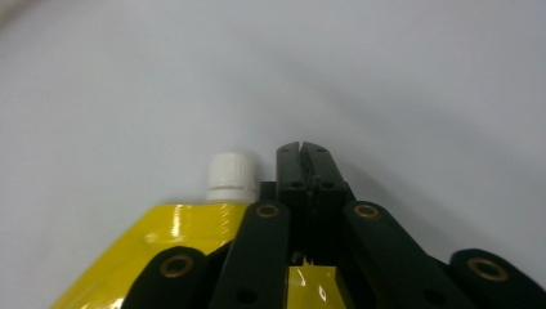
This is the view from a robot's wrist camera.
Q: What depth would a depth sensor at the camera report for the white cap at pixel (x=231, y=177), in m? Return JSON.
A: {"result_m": 0.109}
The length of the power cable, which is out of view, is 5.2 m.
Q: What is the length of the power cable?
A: The power cable is 5.2 m long.
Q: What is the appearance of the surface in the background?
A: It is a plain, smooth, pale grey or white surface.
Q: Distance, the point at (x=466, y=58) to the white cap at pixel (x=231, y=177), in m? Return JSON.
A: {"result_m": 0.136}
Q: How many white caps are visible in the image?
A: One white cap.
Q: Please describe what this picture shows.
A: A black gripper with its jaws closed together is positioned over a shiny yellow object with a white cap, against a plain pale background.
